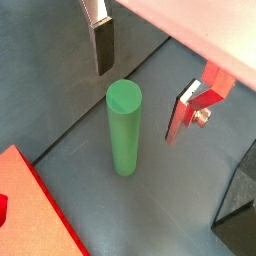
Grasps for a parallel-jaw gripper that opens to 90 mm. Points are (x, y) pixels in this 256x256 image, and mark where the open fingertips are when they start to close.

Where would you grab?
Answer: [[99, 123], [149, 122]]

